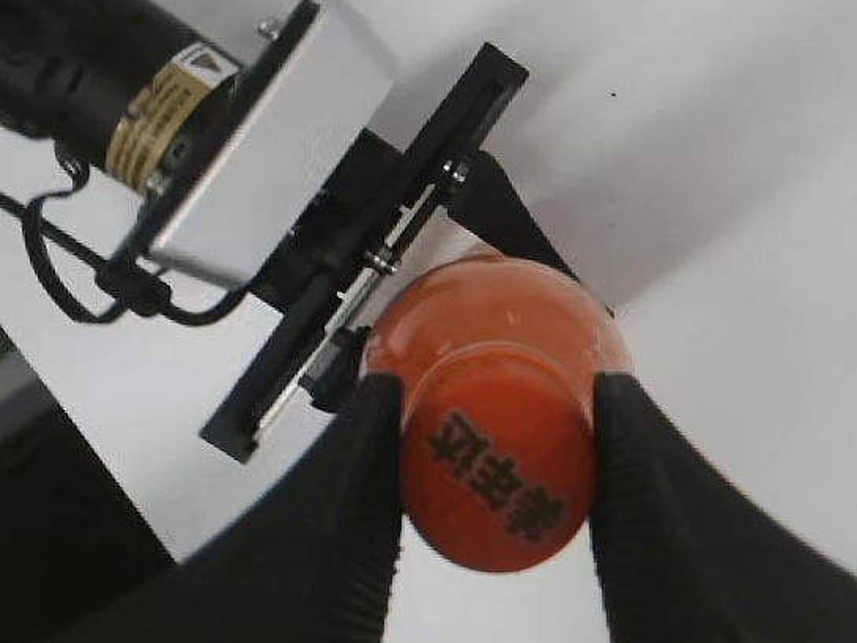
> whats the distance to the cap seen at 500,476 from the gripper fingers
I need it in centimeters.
Around 1.4 centimeters to the cap seen at 500,476.
